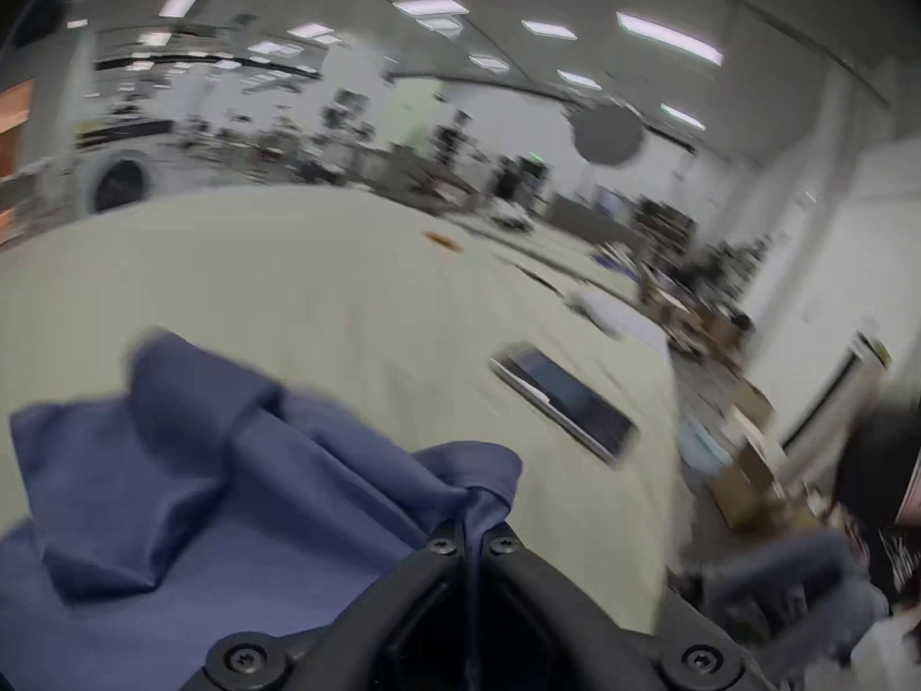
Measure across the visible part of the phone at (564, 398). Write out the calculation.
True size ≈ 14.4 cm
Opposite edges: (506, 351), (625, 447)
Size in pixels = √((625 − 506)² + (447 − 351)²) = 153 px
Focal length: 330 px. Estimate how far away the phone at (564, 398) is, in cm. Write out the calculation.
Distance from the camera = focal length × true size ÷ size in pixels = 330 × 14.4 ÷ 153 = 31.1 cm
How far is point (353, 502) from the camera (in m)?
0.12
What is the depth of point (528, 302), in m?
0.47
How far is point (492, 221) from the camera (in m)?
1.81
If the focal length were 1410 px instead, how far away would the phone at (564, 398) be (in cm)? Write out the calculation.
Distance from the camera = focal length × true size ÷ size in pixels = 1410 × 14.4 ÷ 153 = 132.7 cm
